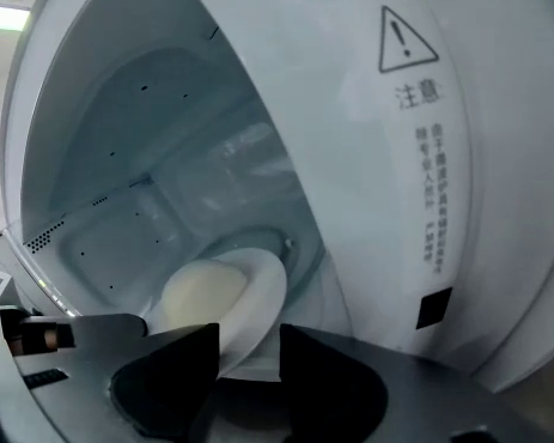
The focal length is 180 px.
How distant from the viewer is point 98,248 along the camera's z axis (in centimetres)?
18.8

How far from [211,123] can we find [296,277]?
250 millimetres

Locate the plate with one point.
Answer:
(261,286)

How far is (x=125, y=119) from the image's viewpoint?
0.125m

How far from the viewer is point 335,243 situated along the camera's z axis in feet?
0.150

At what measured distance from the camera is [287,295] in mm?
134

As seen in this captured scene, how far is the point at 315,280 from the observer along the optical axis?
13.2cm

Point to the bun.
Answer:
(202,291)

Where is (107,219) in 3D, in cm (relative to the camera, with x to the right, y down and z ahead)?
(-26.4, -0.8, 21.0)

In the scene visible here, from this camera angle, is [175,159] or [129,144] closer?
[129,144]

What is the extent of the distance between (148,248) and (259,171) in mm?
246

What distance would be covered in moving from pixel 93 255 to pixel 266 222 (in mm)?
266

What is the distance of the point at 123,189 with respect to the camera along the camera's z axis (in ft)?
0.801

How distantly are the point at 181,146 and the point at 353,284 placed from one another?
12.53 inches

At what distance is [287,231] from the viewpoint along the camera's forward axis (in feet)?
0.734

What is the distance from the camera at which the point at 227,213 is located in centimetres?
35.3

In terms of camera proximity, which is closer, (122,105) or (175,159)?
(122,105)

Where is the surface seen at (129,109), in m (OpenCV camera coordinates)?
(-0.128, -0.106, 0.117)

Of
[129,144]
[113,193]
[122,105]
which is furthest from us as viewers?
[113,193]
